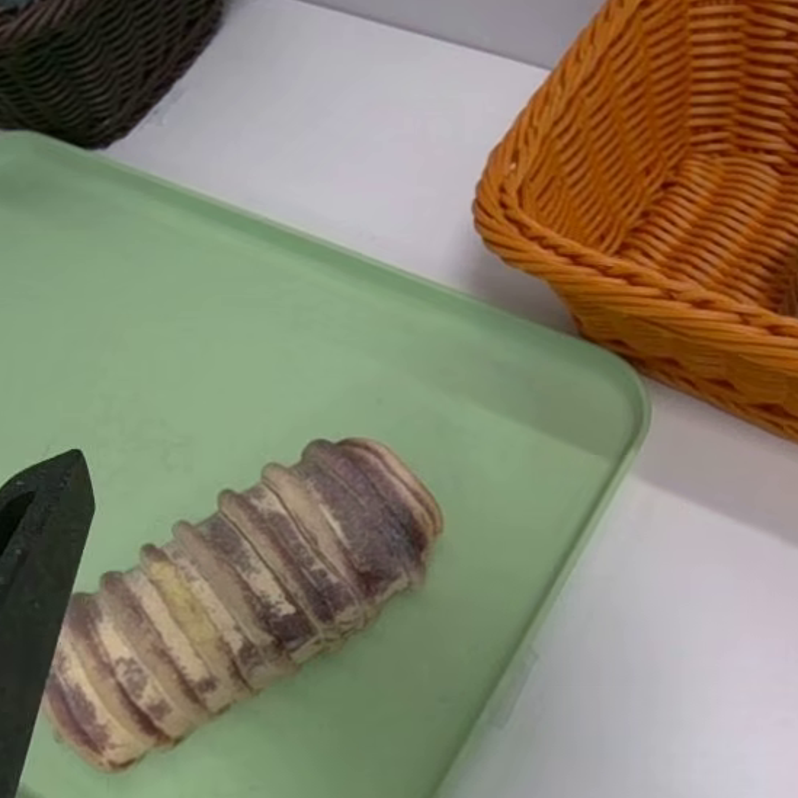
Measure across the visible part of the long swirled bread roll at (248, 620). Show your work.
Physical span ≈ 6.1 cm
Endpoints: (191, 524), (281, 676)
Span in pixels = √((281 - 191)² + (676 - 524)²) = 177 px
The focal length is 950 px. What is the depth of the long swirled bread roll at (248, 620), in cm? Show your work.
Depth = focal length · physical span / span in pixels = 950 · 6.1 / 177 = 32.7 cm
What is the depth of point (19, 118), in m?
0.49
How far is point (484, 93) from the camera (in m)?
0.49
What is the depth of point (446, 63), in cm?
50.4
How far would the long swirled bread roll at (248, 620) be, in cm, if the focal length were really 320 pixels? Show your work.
Depth = focal length · physical span / span in pixels = 320 · 6.1 / 177 = 11.0 cm
